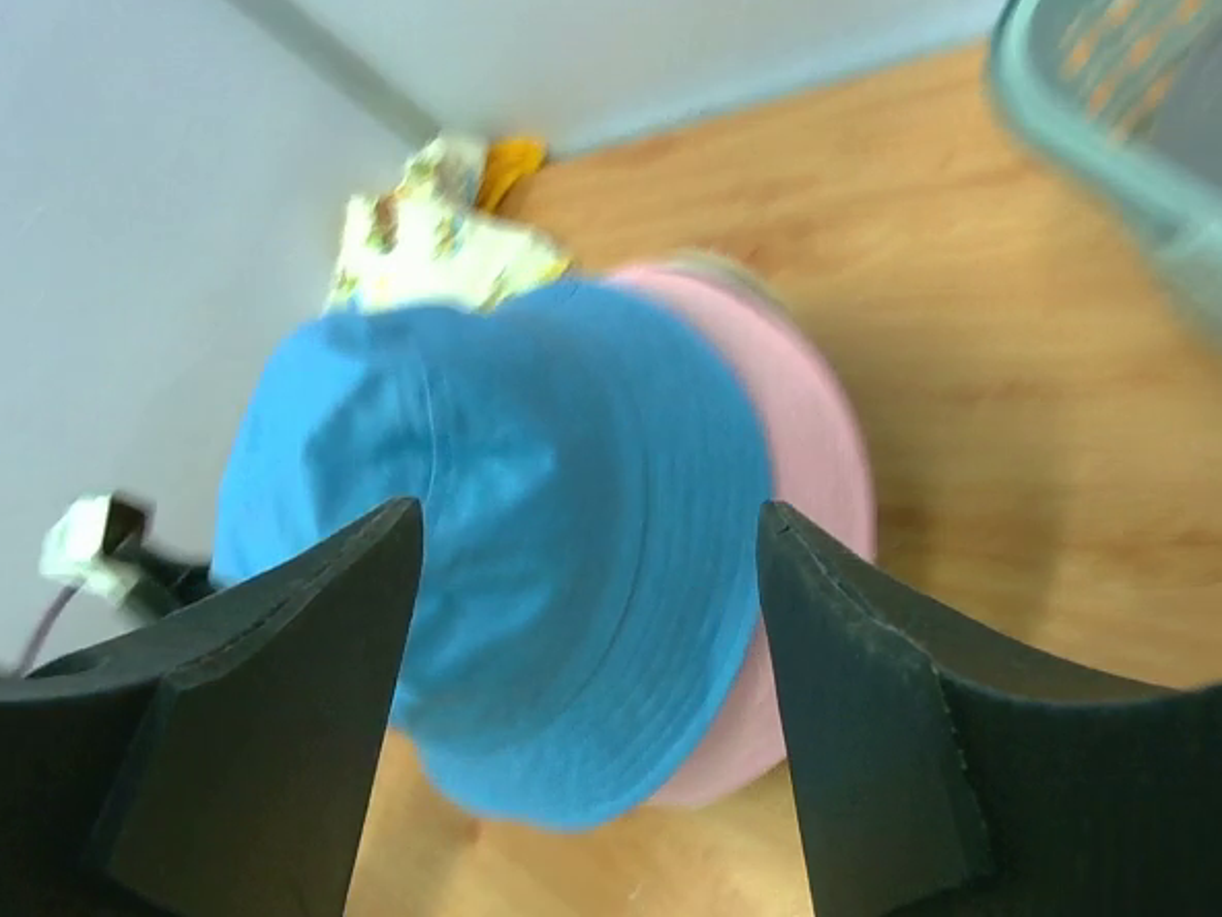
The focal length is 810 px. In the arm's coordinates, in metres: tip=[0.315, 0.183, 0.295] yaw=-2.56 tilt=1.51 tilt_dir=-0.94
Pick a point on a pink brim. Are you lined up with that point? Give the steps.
Pink brim: pixel (818, 447)
Going straight down, the gripper lands at: (1049, 774)
Gap right in the image ≈ -0.021 m
Gap up in the image ≈ 0.103 m
Image right, in the arm's axes = (cos(yaw), sin(yaw)) = (cos(-2.56), sin(-2.56)) = (-0.836, -0.549)
Image up, in the arm's axes = (-sin(yaw), cos(yaw)) = (0.549, -0.836)
Move = gap right · image right + gap up · image up = -0.021 · (-0.836, -0.549) + 0.103 · (0.549, -0.836) = (0.074, -0.075) m
New position = tip + move = (0.315, 0.183) + (0.074, -0.075) = (0.389, 0.108) m
Distance to move = √(0.074² + (-0.075)²) = 0.105 m
Lined up (within 0.02 m)? 0.105 ≥ 0.02, so no
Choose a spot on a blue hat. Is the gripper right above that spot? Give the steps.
Blue hat: pixel (574, 440)
Going straight down, the gripper lands at: (1049, 774)
Gap right in the image ≈ -0.068 m
Gap up in the image ≈ 0.081 m
Image right, in the arm's axes = (cos(yaw), sin(yaw)) = (cos(-2.56), sin(-2.56)) = (-0.836, -0.549)
Image up, in the arm's axes = (-sin(yaw), cos(yaw)) = (0.549, -0.836)
Move = gap right · image right + gap up · image up = -0.068 · (-0.836, -0.549) + 0.081 · (0.549, -0.836) = (0.101, -0.030) m
New position = tip + move = (0.315, 0.183) + (0.101, -0.030) = (0.416, 0.153) m
Distance to move = √(0.101² + (-0.030)²) = 0.105 m
Lined up (within 0.02 m)? 0.105 ≥ 0.02, so no
